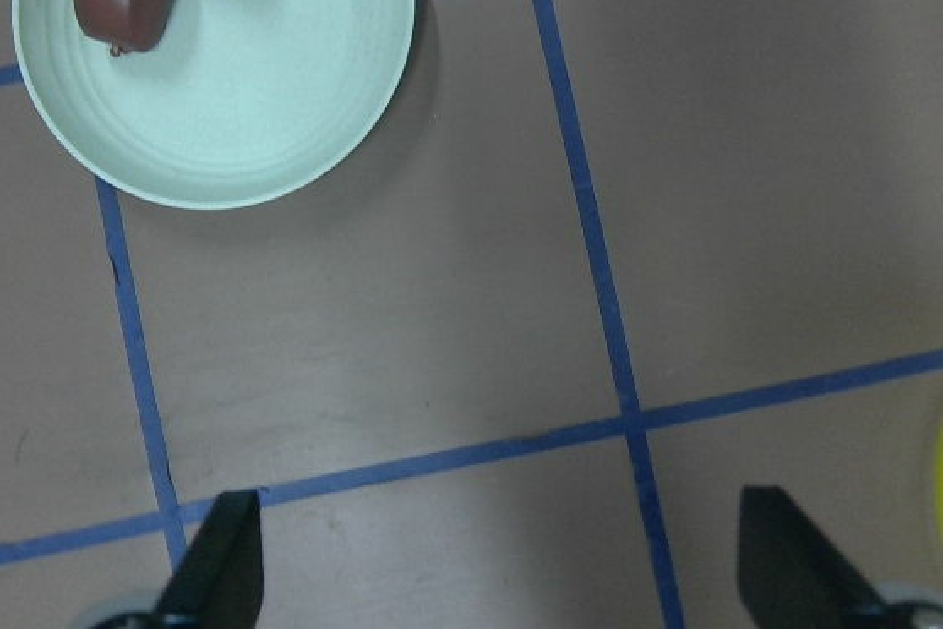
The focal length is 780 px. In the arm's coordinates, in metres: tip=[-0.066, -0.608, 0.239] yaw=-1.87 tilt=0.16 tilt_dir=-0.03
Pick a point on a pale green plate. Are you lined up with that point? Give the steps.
Pale green plate: at (272, 70)
Where the gripper would land: (478, 358)
Offset right in the picture ≈ -0.105 m
Offset up in the picture ≈ 0.149 m
Picture right, in the arm's axes = (cos(yaw), sin(yaw)) = (cos(-1.87), sin(-1.87)) = (-0.295, -0.956)
Picture up, in the arm's axes = (-sin(yaw), cos(yaw)) = (0.956, -0.295)
Move = offset right × picture right + offset up × picture up = -0.105 × (-0.295, -0.956) + 0.149 × (0.956, -0.295) = (0.173, 0.056) m
Target = tip + move = (-0.066, -0.608) + (0.173, 0.056) = (0.107, -0.552) m
Length of the move = √(0.173² + 0.056²) = 0.182 m
Lined up (within 0.02 m)? 0.182 ≥ 0.02, so no
